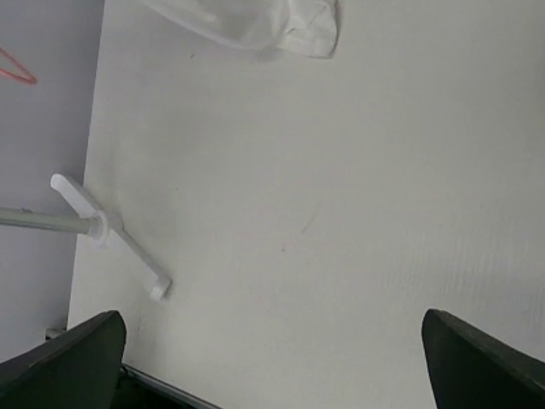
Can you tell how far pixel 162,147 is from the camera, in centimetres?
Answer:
76.5 centimetres
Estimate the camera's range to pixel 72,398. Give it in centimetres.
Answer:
10.9 centimetres
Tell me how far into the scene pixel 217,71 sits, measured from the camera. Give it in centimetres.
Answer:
70.3 centimetres
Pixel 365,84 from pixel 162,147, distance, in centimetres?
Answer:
33.9 centimetres
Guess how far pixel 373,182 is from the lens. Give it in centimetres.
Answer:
51.8 centimetres
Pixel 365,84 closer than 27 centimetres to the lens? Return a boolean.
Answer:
false
